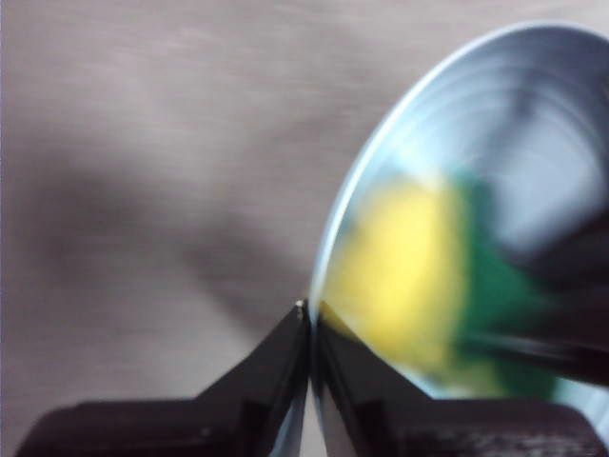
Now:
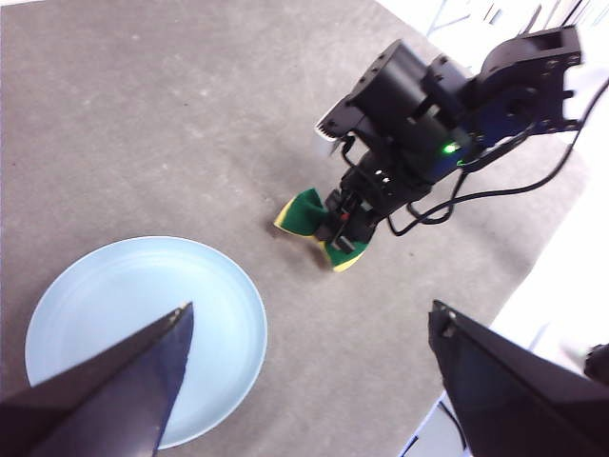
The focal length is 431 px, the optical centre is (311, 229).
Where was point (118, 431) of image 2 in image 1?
on the gripper
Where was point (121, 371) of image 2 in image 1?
on the gripper
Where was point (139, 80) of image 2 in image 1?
out of view
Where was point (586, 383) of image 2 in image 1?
on the gripper
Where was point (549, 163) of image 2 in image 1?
out of view
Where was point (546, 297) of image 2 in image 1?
out of view
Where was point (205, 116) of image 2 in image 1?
out of view
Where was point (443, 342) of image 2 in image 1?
on the gripper
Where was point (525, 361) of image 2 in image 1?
on the gripper
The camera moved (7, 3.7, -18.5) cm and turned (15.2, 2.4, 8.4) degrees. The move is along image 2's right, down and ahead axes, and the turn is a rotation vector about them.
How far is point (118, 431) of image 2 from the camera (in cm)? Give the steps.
In image 1: it moves with the camera, so can't triangulate
Depth ≈ 8.9 cm
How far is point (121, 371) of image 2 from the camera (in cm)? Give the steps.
In image 1: it moves with the camera, so can't triangulate
Depth ≈ 8.9 cm
